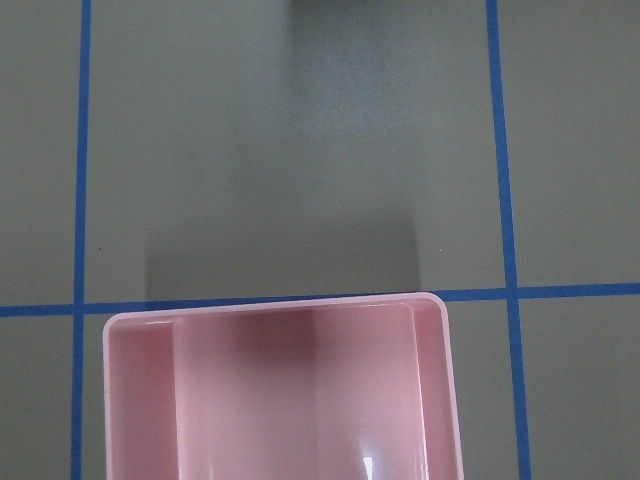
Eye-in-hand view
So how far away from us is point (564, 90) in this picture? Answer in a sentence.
Point (564, 90) appears at a camera distance of 42.8 centimetres.
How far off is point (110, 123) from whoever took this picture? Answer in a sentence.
In this image, the depth of point (110, 123) is roughly 46.0 centimetres.
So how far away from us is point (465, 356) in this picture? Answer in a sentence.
From where the picture was taken, point (465, 356) is about 41.3 centimetres away.
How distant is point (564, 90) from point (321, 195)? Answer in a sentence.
The distance of point (321, 195) from point (564, 90) is about 24.5 centimetres.
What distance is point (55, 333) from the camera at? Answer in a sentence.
Point (55, 333) has a depth from the camera of 44.5 centimetres.
